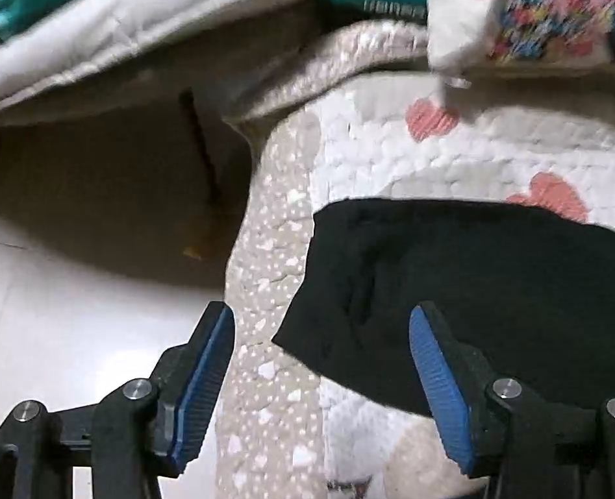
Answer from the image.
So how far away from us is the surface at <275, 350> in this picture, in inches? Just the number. 9.8
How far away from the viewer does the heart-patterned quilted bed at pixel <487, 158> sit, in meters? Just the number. 0.290
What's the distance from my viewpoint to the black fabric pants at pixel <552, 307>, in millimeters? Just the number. 227
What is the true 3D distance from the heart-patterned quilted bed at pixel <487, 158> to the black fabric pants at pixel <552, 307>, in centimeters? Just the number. 13.0
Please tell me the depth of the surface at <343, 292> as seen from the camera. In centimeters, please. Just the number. 23.3
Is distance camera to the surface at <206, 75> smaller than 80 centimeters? yes
